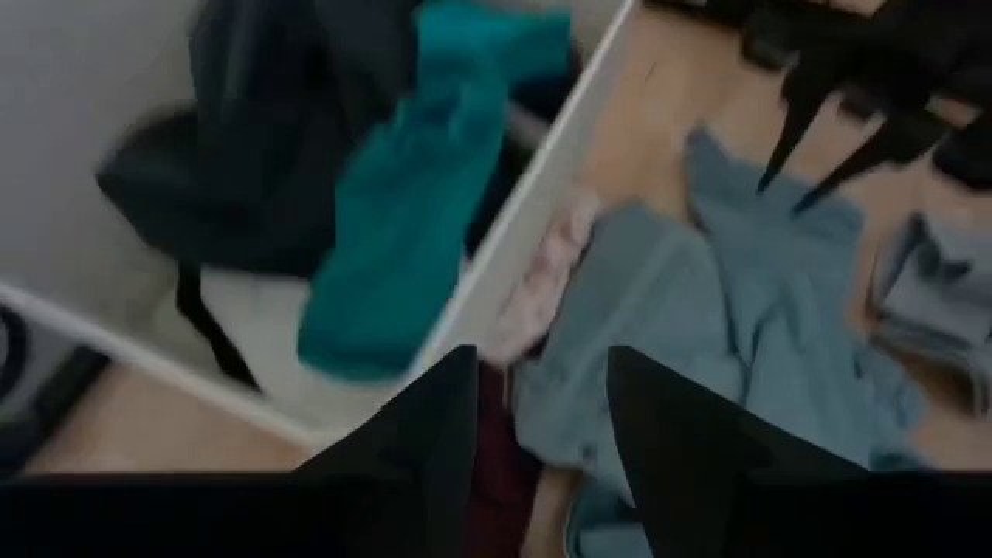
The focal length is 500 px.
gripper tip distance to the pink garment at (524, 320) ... 23.1 centimeters.
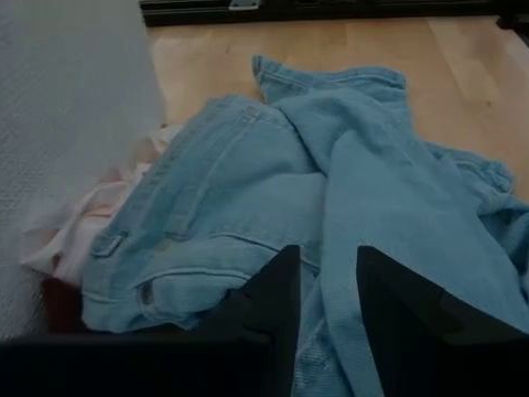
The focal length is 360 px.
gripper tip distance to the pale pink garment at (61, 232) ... 17.7 centimeters.
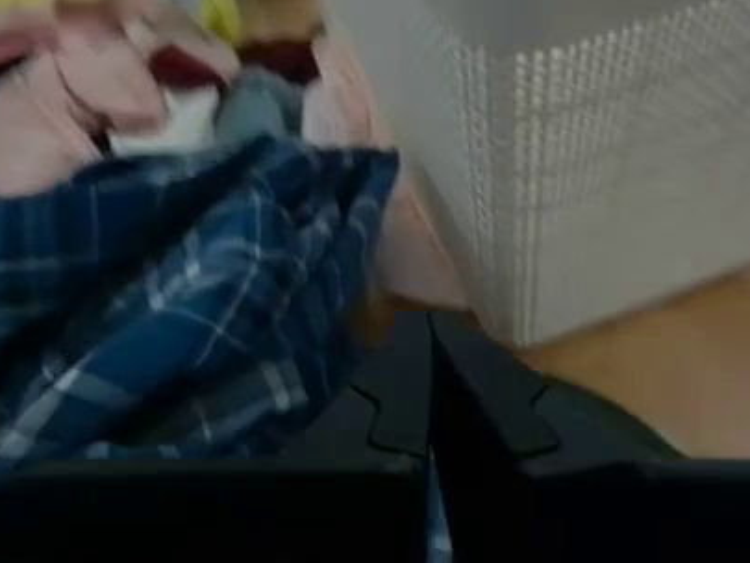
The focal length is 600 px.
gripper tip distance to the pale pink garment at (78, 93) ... 31.6 centimeters.
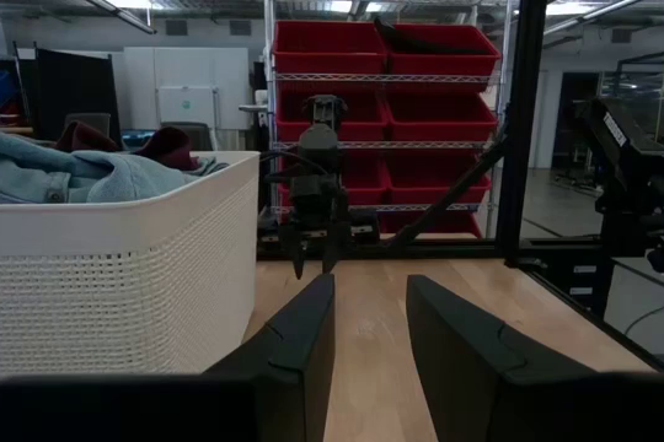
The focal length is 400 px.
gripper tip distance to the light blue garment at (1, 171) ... 26.6 centimeters.
